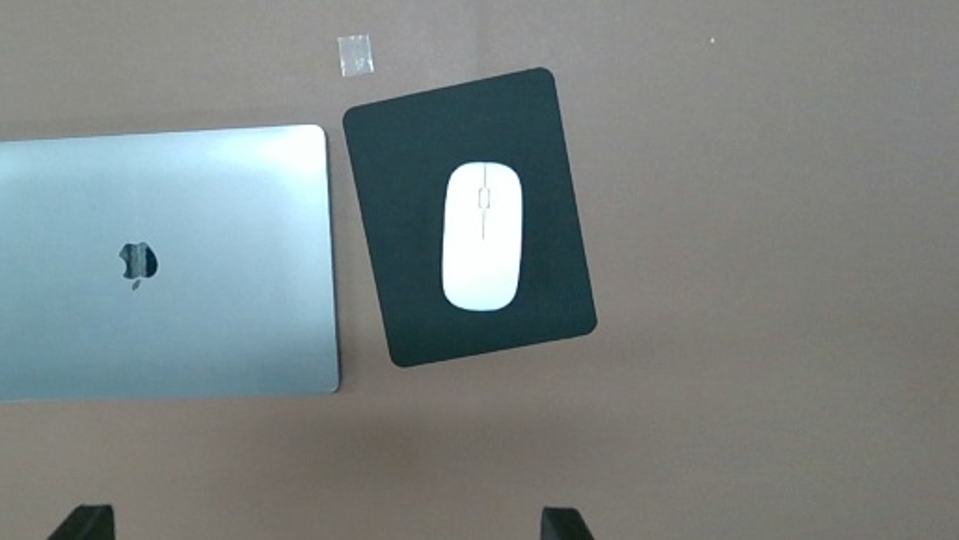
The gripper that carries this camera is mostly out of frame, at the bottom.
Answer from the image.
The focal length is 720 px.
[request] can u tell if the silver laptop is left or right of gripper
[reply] left
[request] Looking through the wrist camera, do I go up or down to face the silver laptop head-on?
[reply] up
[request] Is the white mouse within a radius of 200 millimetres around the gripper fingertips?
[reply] no
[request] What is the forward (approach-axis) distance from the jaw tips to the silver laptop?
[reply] about 409 millimetres
